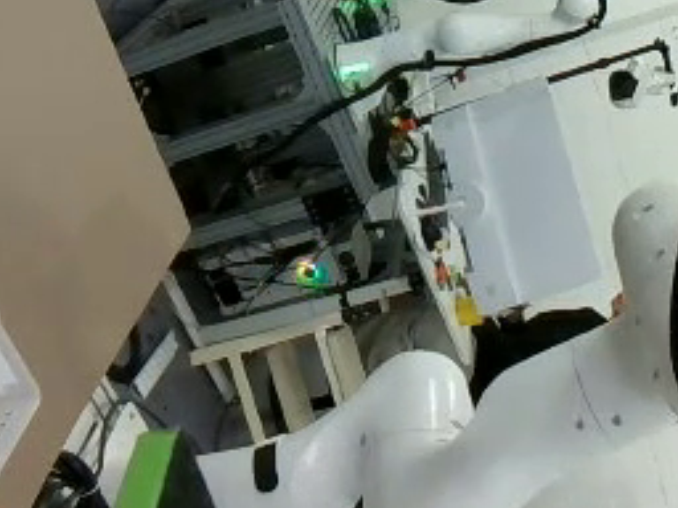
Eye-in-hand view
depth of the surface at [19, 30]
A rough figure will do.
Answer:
approx. 80 centimeters
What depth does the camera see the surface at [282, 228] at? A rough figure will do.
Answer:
approx. 265 centimeters
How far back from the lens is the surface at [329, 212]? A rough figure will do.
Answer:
approx. 265 centimeters
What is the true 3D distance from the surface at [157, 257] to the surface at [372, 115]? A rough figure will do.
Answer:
approx. 154 centimeters
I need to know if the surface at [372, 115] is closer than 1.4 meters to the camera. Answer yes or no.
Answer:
no
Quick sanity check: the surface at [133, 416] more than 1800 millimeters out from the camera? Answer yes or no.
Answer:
no
